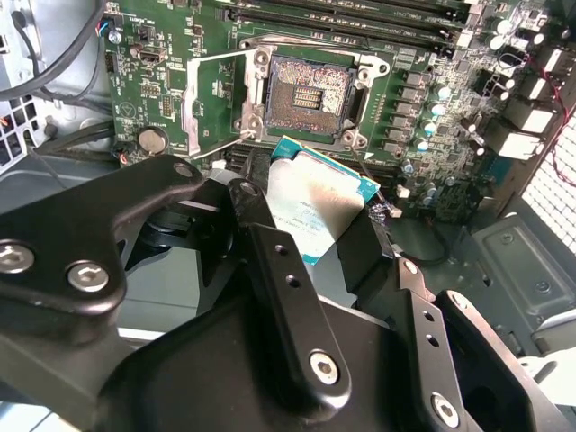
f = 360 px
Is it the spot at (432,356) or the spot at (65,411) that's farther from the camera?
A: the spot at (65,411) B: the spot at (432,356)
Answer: B: the spot at (432,356)
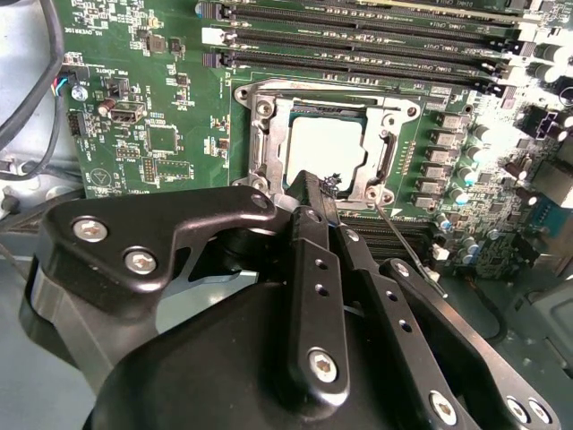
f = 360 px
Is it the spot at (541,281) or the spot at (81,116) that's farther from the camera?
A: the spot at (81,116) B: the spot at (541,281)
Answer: B: the spot at (541,281)
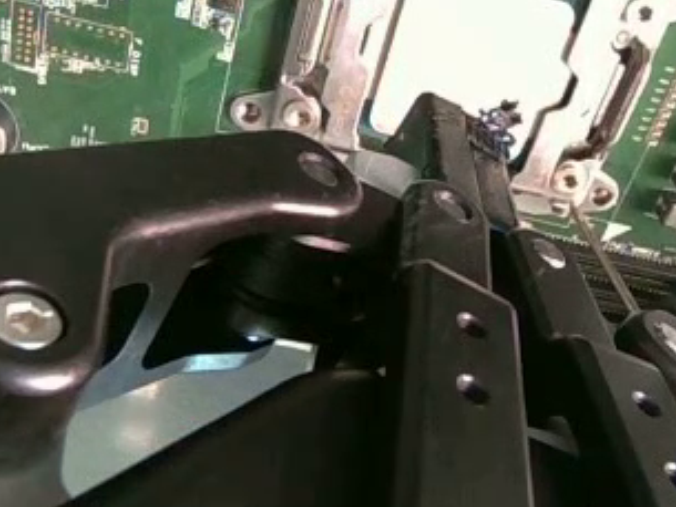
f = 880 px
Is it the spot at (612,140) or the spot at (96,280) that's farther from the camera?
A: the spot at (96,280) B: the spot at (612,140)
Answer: B: the spot at (612,140)
